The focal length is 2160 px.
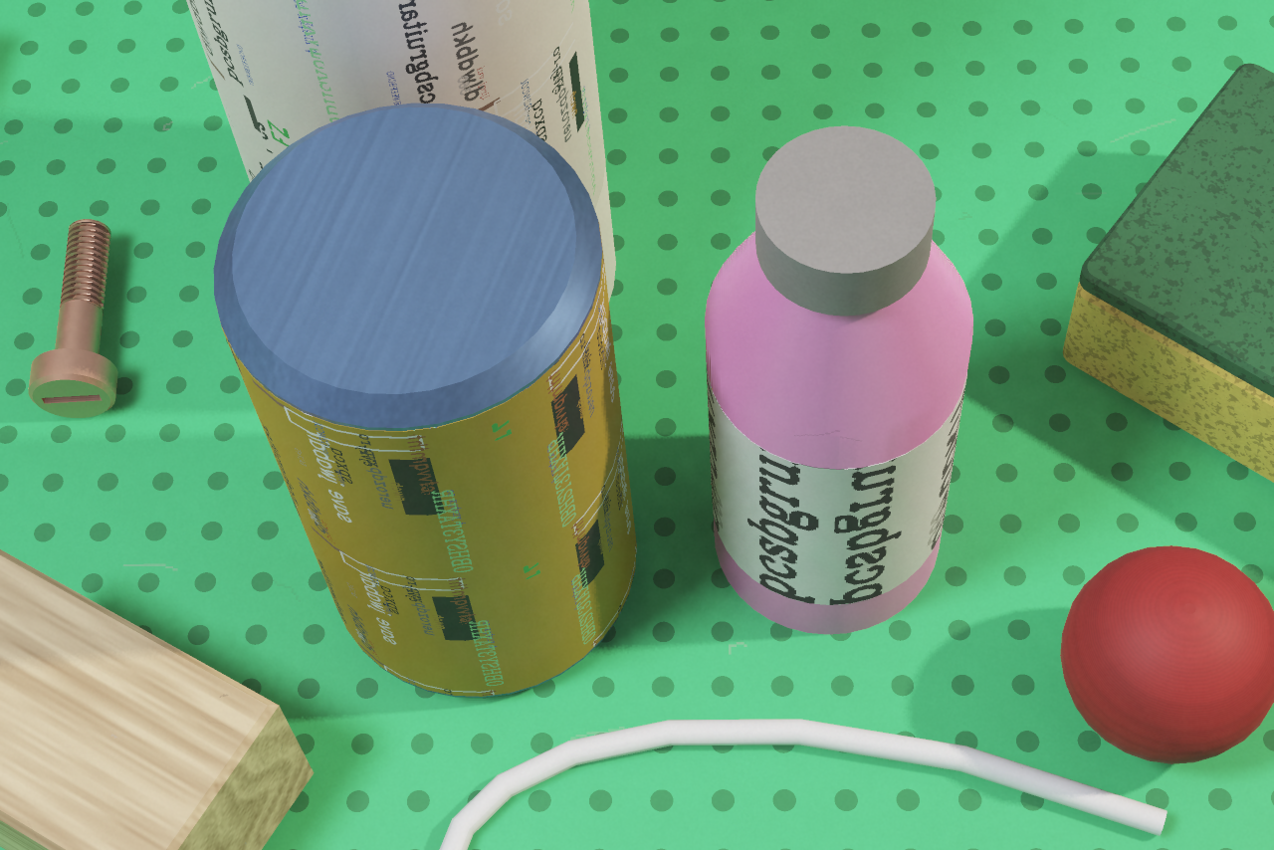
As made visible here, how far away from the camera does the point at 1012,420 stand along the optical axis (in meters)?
0.478

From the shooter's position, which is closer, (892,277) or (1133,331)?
(892,277)

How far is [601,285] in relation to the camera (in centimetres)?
36.4

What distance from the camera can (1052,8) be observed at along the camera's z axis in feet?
1.755

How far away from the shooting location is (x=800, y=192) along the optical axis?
0.361m

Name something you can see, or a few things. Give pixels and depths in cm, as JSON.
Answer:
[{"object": "ball", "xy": [1170, 654], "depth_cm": 40.5}, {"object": "bottle", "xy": [835, 385], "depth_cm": 37.4}]

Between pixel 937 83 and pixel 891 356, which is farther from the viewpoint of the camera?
pixel 937 83

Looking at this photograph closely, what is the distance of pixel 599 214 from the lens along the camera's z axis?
469 mm

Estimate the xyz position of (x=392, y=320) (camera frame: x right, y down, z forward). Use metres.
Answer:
(-0.040, -0.017, 0.354)

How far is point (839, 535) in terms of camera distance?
41.5cm

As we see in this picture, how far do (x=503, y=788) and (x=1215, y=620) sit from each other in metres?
0.144

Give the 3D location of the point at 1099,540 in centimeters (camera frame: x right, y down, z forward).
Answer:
(9.9, 2.5, 46.3)

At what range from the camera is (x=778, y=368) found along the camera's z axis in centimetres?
37.6

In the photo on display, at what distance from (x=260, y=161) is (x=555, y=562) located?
0.099 metres

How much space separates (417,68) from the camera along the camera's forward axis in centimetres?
38.4

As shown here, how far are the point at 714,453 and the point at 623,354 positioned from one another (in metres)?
0.075

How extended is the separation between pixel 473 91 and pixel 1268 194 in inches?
7.00

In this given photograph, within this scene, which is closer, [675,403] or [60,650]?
[60,650]
